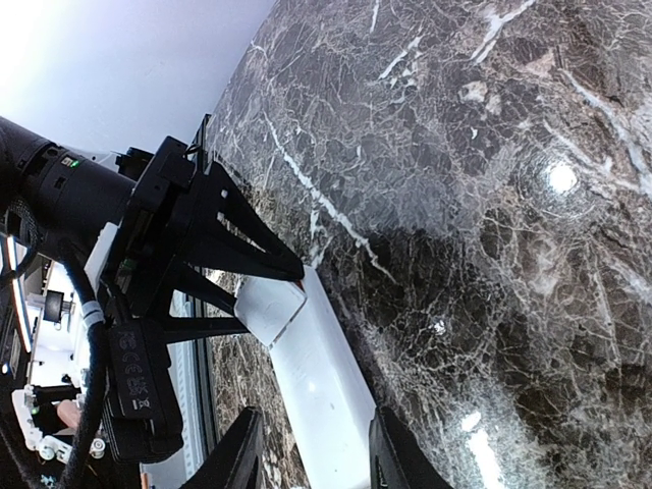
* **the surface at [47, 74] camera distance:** 0.479 meters.
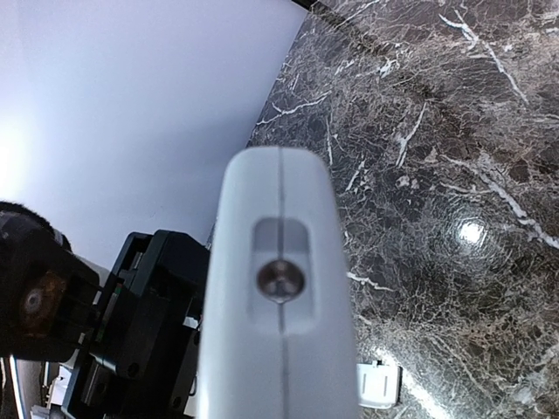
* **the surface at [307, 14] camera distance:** 0.632 meters.
